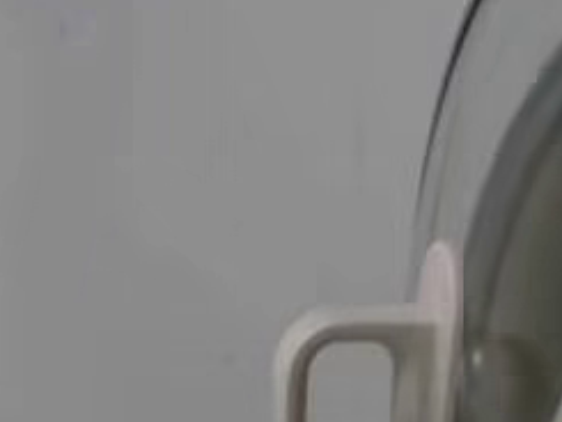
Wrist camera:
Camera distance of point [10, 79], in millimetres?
About 529 millimetres.

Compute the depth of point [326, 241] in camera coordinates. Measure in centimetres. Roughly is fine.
About 55 centimetres.

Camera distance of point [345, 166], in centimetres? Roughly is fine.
About 55 centimetres.

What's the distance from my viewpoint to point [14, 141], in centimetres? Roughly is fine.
About 53 centimetres.

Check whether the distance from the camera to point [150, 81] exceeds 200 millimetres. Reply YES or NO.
YES.

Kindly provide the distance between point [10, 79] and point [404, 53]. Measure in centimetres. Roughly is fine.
About 28 centimetres.

